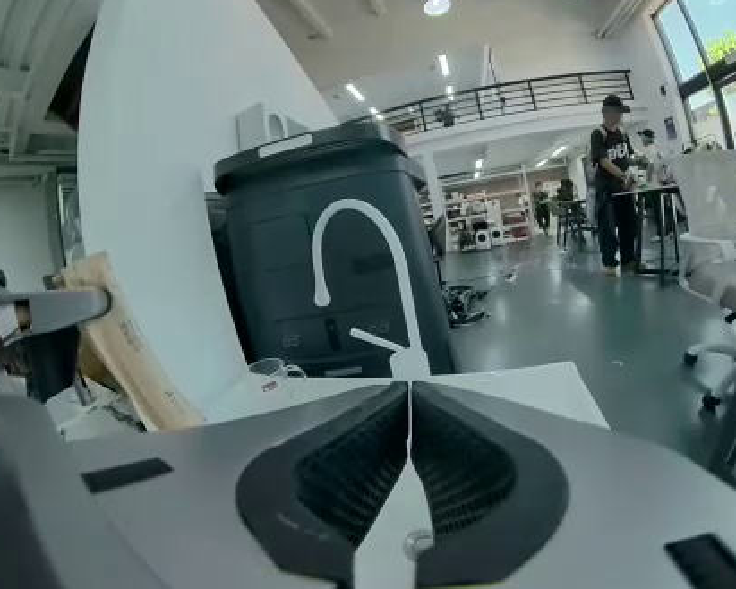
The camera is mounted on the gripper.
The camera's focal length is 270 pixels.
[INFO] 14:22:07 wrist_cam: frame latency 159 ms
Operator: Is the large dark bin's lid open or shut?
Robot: It is shut.
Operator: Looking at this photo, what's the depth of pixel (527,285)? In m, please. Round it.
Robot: 2.4 m
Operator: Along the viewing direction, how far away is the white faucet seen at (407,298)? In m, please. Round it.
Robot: 0.4 m
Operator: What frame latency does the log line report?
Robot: The log line reports a frame latency of 159 ms.
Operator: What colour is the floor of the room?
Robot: The floor is a grey-green colour.
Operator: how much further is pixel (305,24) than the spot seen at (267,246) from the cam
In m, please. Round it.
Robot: 3.2 m
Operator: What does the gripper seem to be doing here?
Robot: It seems to be approaching the items on the small table, perhaps to work the tap or pick up the glass cup.
